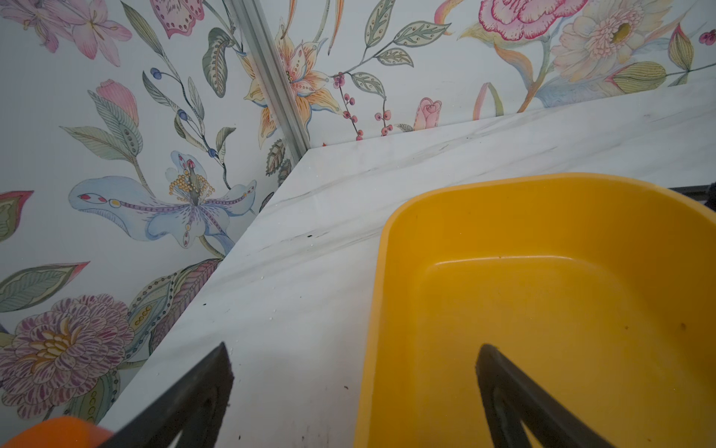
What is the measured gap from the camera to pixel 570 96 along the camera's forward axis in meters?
0.422

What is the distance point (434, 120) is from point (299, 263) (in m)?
0.381

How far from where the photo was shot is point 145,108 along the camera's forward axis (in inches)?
11.54

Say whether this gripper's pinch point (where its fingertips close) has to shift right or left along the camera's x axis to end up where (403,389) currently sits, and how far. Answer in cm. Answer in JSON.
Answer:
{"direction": "right", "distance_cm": 2.8}

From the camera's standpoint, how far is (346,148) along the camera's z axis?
0.483 metres

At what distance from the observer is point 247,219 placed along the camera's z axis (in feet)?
1.423

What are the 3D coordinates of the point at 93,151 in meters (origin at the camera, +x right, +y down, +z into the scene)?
(-0.258, -0.060, 0.247)

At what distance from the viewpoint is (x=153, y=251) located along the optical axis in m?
0.294

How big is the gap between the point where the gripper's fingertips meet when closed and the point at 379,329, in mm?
29

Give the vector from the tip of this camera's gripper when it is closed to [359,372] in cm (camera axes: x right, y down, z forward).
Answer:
(0.4, 4.7, 7.6)

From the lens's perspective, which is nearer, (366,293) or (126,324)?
(366,293)

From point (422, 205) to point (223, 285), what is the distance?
226 millimetres

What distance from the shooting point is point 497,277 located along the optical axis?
0.631 ft

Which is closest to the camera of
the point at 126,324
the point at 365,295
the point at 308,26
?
the point at 365,295

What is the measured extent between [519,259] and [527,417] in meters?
0.155

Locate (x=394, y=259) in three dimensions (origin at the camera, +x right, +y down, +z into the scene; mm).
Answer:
(27, 27, 171)

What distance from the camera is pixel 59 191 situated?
224 millimetres

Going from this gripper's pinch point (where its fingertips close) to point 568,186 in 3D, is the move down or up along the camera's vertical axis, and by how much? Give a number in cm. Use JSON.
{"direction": "up", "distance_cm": 7.0}

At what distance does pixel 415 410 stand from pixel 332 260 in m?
0.144

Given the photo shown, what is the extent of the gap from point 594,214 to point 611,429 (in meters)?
0.112

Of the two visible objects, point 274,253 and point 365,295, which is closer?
point 365,295

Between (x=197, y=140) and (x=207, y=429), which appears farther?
(x=197, y=140)

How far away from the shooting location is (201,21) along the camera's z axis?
14.41 inches

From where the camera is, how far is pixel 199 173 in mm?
353

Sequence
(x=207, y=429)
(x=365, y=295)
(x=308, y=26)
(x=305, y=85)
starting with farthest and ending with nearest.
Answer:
1. (x=305, y=85)
2. (x=308, y=26)
3. (x=365, y=295)
4. (x=207, y=429)

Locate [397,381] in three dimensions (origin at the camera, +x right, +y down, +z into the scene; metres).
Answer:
(0.023, 0.083, 0.136)

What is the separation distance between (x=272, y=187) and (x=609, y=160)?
49.5 cm
